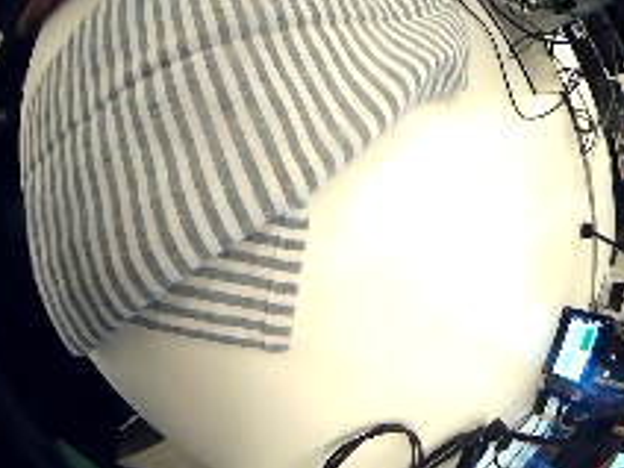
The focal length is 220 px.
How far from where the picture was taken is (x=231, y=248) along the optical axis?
0.112 meters

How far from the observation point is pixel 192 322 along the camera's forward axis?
4.41 inches

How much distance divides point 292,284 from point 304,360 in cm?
5.3

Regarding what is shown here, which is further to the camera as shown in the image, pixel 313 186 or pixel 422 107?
pixel 422 107

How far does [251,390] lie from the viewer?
0.410ft

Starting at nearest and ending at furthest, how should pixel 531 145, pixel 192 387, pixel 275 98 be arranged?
pixel 275 98
pixel 192 387
pixel 531 145

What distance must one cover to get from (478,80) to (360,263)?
21.1 cm

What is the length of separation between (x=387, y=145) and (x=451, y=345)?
0.173m

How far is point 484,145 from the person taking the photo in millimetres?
149

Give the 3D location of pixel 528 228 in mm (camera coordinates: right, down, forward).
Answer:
(230, -2, 170)

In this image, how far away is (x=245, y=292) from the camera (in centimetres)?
11.9

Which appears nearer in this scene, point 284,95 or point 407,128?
point 284,95

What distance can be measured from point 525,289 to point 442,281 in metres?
0.144

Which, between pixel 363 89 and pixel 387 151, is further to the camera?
pixel 387 151

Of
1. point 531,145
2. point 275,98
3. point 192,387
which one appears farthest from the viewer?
point 531,145

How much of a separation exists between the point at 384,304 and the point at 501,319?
0.501 feet

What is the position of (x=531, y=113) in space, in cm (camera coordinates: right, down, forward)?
(26.4, -14.7, 16.4)

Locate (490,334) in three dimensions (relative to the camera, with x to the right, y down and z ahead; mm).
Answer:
(172, 104, 166)

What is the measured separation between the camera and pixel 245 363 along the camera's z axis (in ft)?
0.409

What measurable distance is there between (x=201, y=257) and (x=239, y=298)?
1.25 inches

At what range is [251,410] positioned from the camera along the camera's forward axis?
4.92 inches

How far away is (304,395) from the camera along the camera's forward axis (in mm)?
131

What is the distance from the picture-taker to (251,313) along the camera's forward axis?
118 mm
